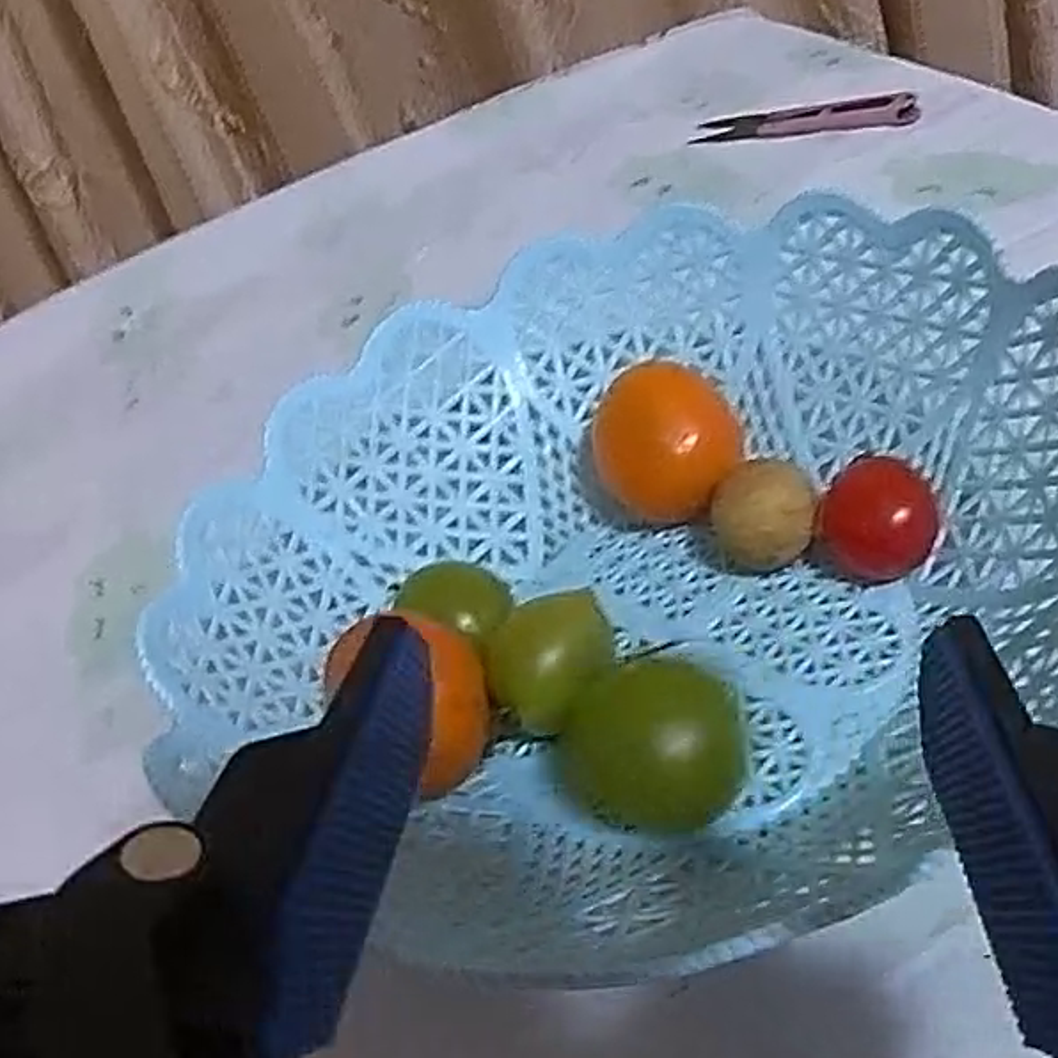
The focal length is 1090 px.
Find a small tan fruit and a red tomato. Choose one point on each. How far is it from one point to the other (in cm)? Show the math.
Small tan fruit: at (764, 515), depth ≈ 23.8 cm
Red tomato: at (879, 515), depth ≈ 22.9 cm
Difference in the image plane ≈ 2.4 cm
Depth difference = 23.8 - 22.9 = 0.9 cm
Distance = √(difference in the image plane² + depth difference²) = √(2.4² + 0.9²) = 2.6 cm
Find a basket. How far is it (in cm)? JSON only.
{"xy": [858, 290], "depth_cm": 27.2}
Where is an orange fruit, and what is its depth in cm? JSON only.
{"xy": [666, 435], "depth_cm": 26.0}
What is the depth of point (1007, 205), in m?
0.36
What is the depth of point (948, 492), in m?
0.24
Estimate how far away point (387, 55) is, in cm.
92.7
